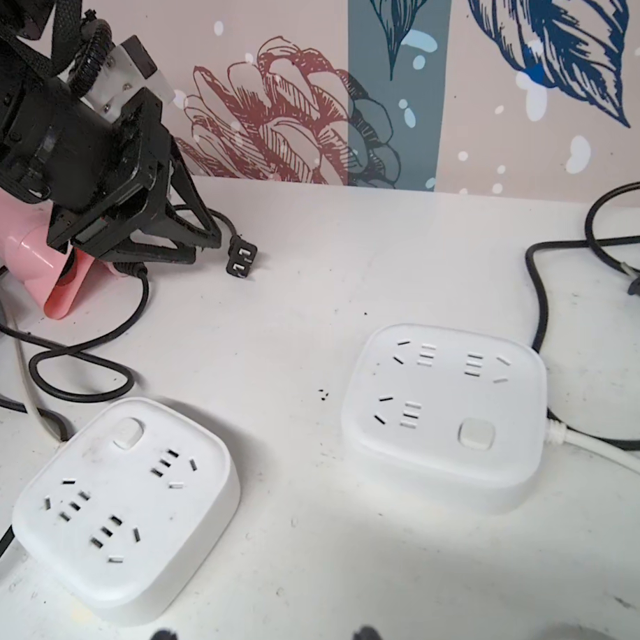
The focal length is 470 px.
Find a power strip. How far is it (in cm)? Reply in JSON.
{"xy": [124, 508], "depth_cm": 23.6}
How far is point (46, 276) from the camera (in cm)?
37.6
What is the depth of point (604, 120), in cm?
37.7
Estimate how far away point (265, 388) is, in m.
0.310
